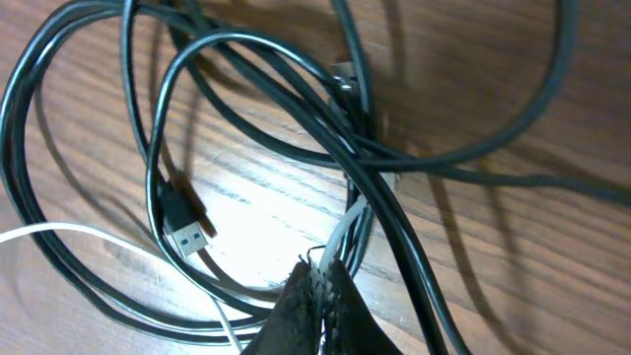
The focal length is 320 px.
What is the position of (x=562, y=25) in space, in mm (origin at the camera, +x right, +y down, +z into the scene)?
(87, -52, 110)

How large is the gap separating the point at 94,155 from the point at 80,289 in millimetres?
77

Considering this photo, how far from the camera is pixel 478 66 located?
0.118 meters

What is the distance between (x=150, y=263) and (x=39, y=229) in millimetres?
61

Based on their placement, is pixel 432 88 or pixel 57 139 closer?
pixel 432 88

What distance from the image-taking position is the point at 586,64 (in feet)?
0.365

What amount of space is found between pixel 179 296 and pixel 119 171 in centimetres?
7.0

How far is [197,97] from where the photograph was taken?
0.140 metres

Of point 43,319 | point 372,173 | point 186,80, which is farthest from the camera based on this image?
point 43,319

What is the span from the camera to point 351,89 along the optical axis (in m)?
0.125

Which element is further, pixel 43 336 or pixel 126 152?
pixel 43 336

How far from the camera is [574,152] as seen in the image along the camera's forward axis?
11.8 centimetres

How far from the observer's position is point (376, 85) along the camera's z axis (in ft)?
0.412

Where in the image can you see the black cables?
(154,148)

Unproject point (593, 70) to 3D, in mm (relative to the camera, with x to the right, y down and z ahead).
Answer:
(99, -37, 111)

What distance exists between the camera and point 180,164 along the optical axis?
149mm

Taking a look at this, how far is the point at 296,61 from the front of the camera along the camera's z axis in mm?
119

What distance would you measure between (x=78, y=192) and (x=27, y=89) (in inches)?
2.15
